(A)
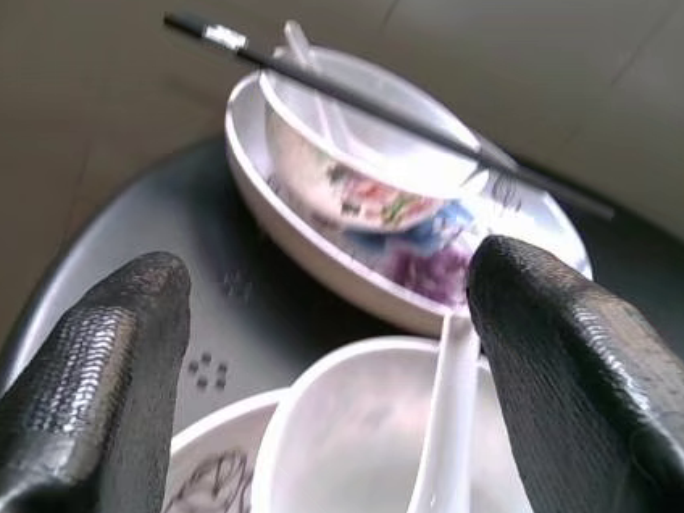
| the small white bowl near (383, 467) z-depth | 20 centimeters. |
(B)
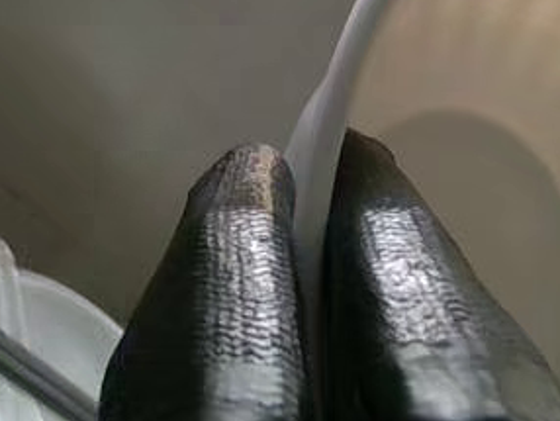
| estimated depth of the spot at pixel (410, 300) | 7 centimeters. |
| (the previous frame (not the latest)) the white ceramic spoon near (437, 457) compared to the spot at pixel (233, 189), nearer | The white ceramic spoon near (437, 457). |
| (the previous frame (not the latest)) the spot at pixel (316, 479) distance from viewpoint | 18 centimeters. |
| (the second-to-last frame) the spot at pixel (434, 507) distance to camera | 18 centimeters. |
